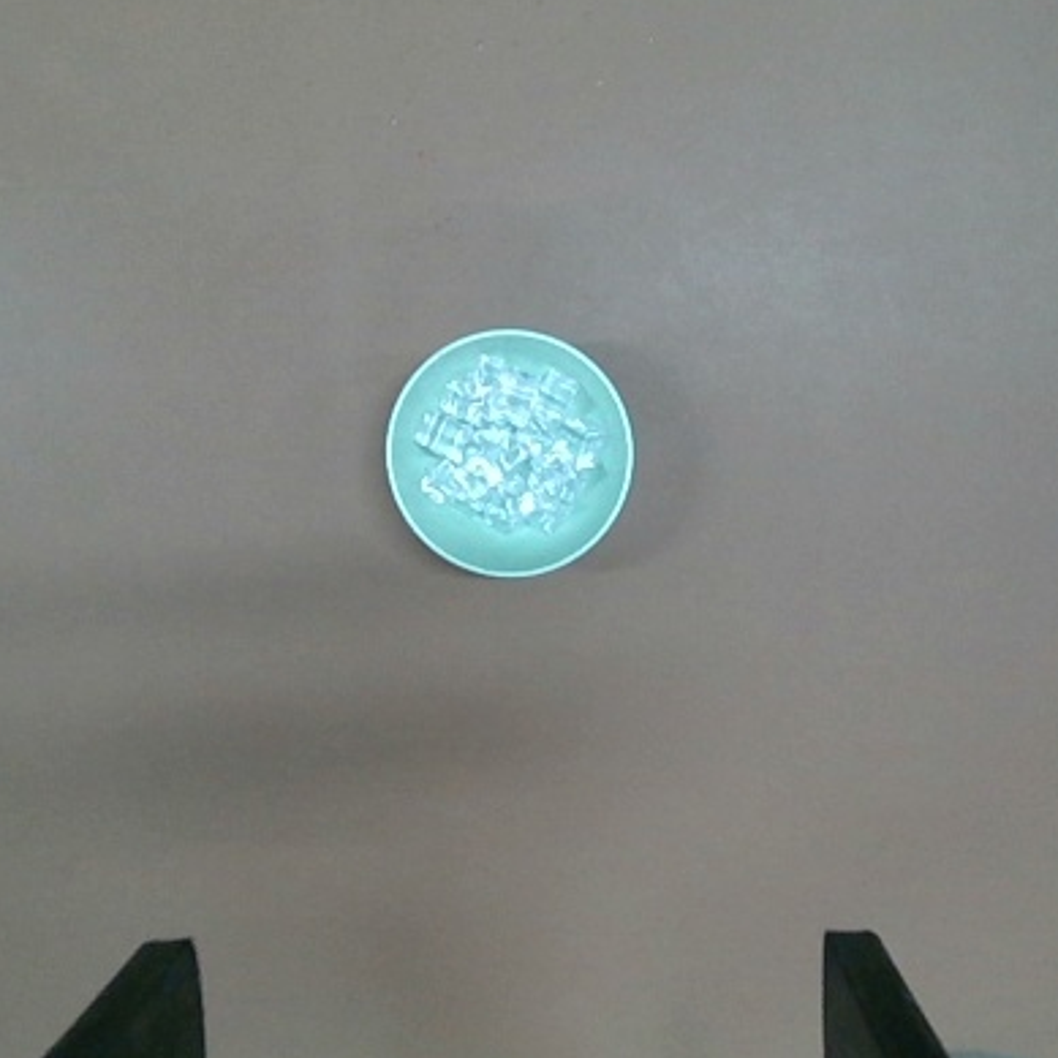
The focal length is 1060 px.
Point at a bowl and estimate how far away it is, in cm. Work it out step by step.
Pixel: (452, 477)
Opposite edges: (509, 330), (509, 577)
Apparent span = 577 - 330 = 247 px
True span ≈ 13.7 cm
Depth = focal length · true span / apparent span = 1060 · 13.7 / 247 = 58.8 cm
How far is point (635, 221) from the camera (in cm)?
60.4
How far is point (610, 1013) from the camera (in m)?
0.688
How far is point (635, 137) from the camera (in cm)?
59.6
